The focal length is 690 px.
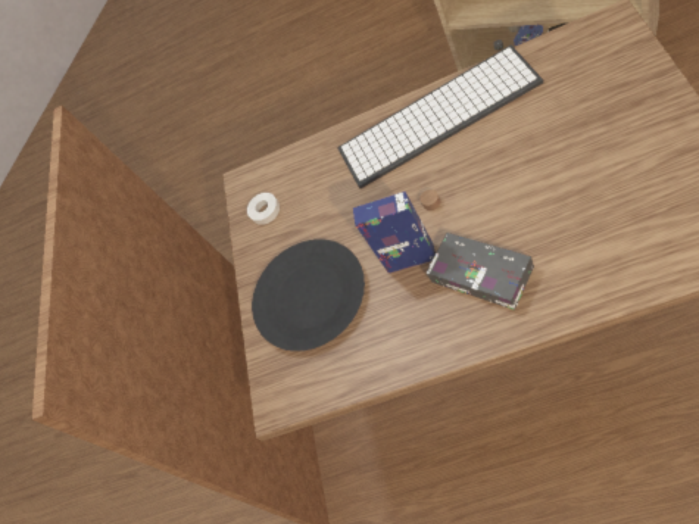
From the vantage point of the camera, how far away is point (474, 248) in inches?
49.35

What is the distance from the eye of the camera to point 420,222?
4.078ft

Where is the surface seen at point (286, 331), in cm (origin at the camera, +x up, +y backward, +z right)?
(-13.7, -135.1, -12.5)

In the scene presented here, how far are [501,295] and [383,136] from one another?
1.570 feet

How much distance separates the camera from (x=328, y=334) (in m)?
1.308

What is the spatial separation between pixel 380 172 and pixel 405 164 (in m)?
0.056

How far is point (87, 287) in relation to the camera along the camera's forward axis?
1.239 meters

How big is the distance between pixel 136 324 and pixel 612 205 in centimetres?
92.7

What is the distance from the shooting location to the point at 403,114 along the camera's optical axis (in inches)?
58.81

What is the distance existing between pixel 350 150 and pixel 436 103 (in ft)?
0.683

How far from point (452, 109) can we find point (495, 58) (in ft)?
0.503

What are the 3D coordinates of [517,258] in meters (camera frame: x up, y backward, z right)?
(0.007, -1.215, 0.292)

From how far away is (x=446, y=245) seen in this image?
127.7cm

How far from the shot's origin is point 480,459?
1.905 m

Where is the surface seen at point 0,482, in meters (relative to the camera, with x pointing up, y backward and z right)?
(-0.795, -2.452, -1.260)

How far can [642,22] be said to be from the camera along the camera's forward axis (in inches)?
55.19

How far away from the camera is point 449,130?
143.2cm

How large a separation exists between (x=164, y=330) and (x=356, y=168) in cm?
53.8
